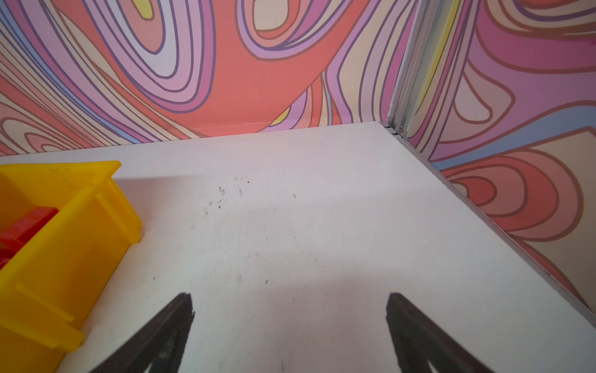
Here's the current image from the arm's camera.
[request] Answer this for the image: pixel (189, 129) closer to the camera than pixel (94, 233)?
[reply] No
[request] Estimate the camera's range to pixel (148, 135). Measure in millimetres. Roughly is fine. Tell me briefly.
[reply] 428 mm or so.
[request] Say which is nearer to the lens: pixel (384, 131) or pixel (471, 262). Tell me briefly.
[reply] Should be pixel (471, 262).
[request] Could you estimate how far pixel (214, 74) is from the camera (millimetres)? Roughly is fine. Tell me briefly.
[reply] The camera is 381 mm from pixel (214, 74).
